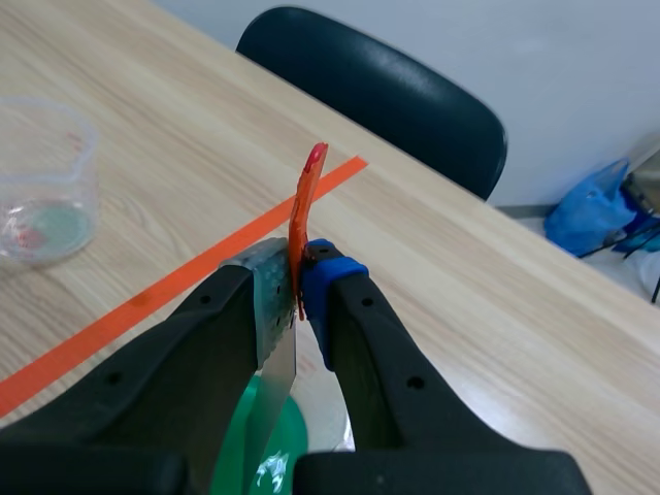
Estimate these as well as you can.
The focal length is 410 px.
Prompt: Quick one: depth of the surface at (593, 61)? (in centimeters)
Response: 118.8 cm

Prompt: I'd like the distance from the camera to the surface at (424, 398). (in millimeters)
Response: 61 mm

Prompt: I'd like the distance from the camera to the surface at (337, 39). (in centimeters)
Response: 57.4 cm

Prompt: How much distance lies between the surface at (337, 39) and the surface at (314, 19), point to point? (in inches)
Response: 1.9 in

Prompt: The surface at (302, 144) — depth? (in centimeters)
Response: 47.6 cm

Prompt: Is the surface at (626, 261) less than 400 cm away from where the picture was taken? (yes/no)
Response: Yes

